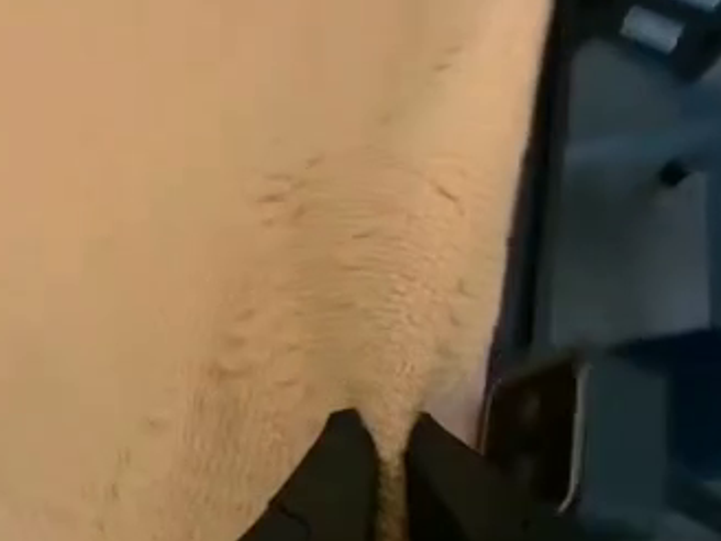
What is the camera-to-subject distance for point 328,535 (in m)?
0.07

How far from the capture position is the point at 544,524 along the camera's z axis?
69mm

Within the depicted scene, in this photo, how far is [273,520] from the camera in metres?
0.07

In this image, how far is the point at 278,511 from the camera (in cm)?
7.0

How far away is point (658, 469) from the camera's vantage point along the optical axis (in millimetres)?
179

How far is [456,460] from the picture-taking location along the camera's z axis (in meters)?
0.09

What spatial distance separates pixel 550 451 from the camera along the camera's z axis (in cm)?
17.4

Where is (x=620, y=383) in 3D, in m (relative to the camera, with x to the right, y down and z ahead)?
(0.064, 0.028, 0.180)

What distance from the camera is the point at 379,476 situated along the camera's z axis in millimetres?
84

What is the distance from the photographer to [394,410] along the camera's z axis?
0.10 meters
